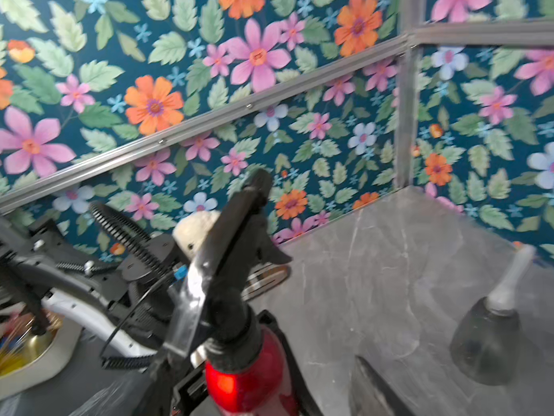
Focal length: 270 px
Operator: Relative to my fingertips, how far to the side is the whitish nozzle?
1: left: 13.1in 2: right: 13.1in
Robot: 2: right: 13.1in
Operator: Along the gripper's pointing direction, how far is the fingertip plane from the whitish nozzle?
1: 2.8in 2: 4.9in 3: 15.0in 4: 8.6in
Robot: 4: 8.6in
